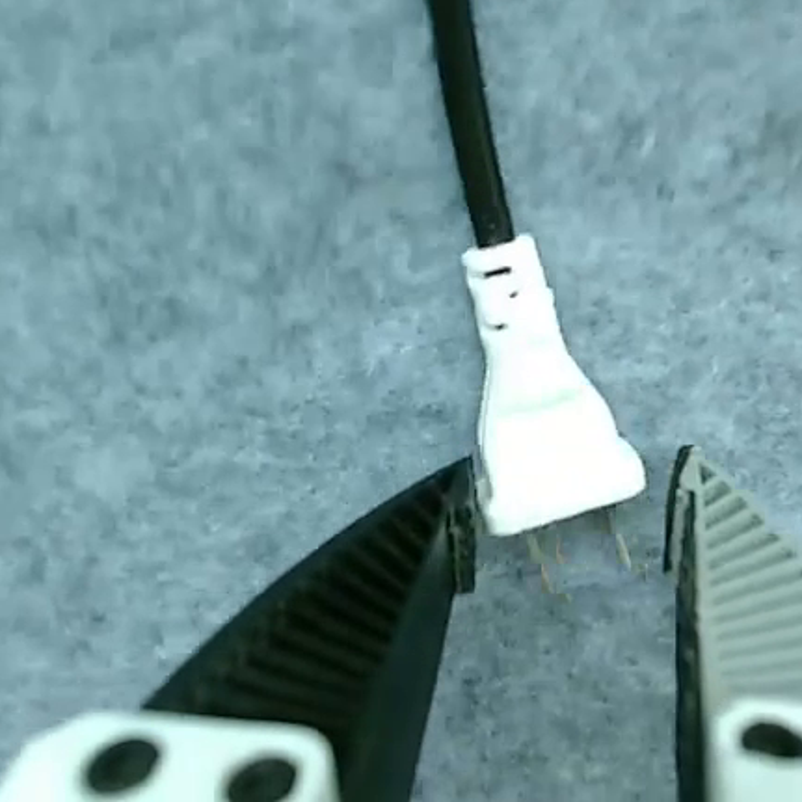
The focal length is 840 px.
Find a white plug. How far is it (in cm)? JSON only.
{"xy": [557, 462], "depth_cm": 11.5}
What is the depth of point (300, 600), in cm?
9.5
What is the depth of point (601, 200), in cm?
11.2
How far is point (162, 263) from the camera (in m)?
0.116
